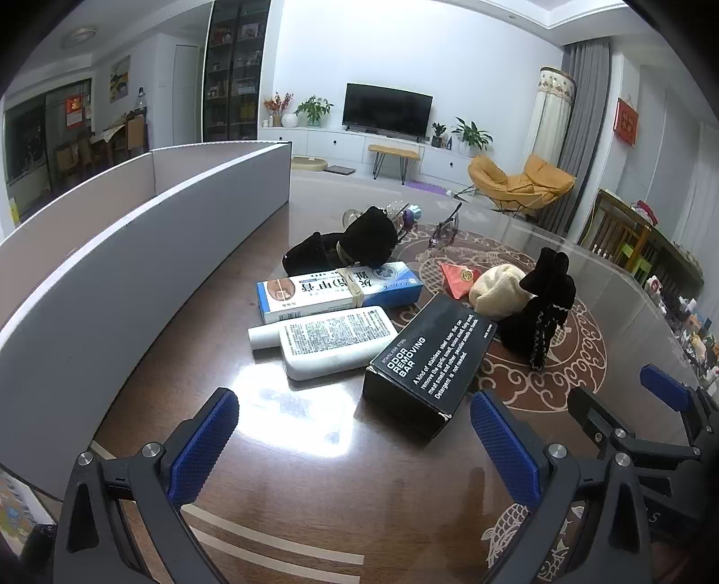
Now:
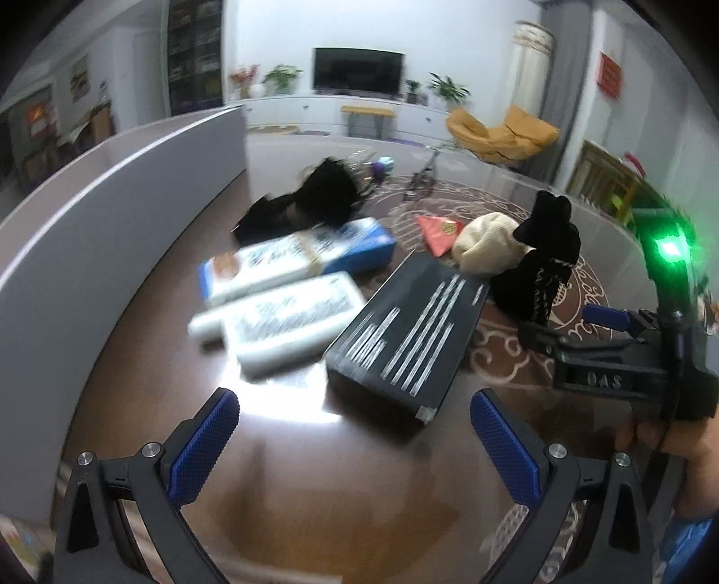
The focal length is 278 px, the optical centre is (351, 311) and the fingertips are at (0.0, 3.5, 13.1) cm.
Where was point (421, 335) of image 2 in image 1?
[442, 358]
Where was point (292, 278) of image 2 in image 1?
[337, 306]
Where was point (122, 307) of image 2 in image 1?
[174, 312]
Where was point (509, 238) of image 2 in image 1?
[517, 286]
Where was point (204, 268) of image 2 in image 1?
[259, 289]
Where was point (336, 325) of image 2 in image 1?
[374, 347]
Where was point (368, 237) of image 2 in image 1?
[400, 278]
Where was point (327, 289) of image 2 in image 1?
[365, 319]
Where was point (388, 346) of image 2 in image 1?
[416, 364]
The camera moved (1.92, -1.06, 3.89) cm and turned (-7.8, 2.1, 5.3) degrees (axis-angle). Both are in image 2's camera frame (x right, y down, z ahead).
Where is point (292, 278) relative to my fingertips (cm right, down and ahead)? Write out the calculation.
Match in image 1: (337, 306)
Lens distortion: small
Corrected for the turn = (337, 306) rotated by (7.8, -2.1, -5.3) degrees = (324, 270)
Parallax in x = 324 - 292 = 32 px
Pixels from centre = 324 - 351 = -27 px
Depth = (focal length * move right - pixels from centre * move ahead) / parallax = (278 * 1.92 - (-27) * 3.89) / 32 = (533.76 - (-105.03)) / 32 = 638.79 / 32 = 20.0 cm
Right of the camera: about -4.4 cm
Down from the camera: about -2.4 cm
Offset = (right, down, depth) - fingertips = (-4.4, -2.4, 20.0) - (0.0, 3.5, 13.1) = (-4.4, -5.9, 6.9) cm
Between the fingers? no
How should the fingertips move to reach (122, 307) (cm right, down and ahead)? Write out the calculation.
Match in image 1: (174, 312)
Lens distortion: too large to triangulate
Estimated depth: about 17.1 cm
Right of the camera: about -18.9 cm
Down from the camera: about -0.4 cm
Offset = (right, down, depth) - fingertips = (-18.9, -0.4, 17.1) - (0.0, 3.5, 13.1) = (-18.9, -3.9, 4.0) cm
Between the fingers? no
